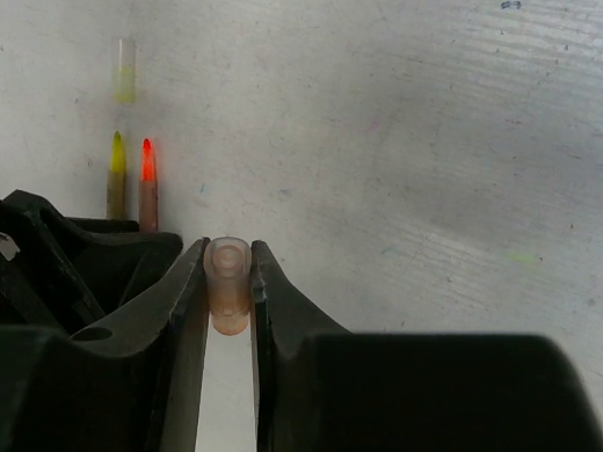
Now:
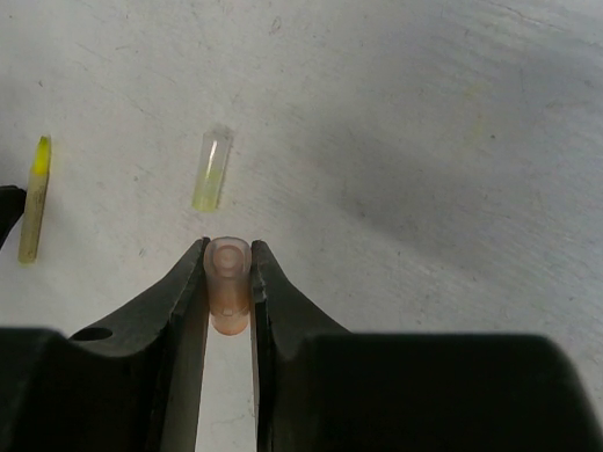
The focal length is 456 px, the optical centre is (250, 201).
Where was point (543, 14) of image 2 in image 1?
out of view
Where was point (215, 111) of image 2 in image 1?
[121, 23]
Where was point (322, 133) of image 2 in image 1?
[191, 11]
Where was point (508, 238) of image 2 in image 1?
[321, 43]
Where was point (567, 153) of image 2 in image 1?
out of view
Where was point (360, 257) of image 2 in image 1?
[233, 101]
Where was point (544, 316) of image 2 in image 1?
[359, 97]
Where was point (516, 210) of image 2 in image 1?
[321, 19]
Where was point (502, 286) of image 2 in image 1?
[327, 84]
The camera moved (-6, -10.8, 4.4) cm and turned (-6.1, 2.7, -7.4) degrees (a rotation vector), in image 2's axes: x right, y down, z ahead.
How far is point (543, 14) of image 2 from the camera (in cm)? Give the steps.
Match in image 1: out of view, so can't triangulate
Depth by eye ≈ 14.6 cm
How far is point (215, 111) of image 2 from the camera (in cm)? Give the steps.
Match in image 1: (121, 23)
Lens distortion: small
With the camera's turn undone = (121, 23) rotated by (6.1, -2.7, 7.4) degrees = (119, -56)
Parallax in y = -56 - 111 = -167 px
Pixels from centre = -56 - 201 = -257 px
Depth = (focal length · move down - pixels from centre · move ahead) / parallax = (456 · (-10.8) - (-257) · 4.4) / (-167) = (-4924.8 - (-1130.8)) / (-167) = -3794 / (-167) = 22.7 cm
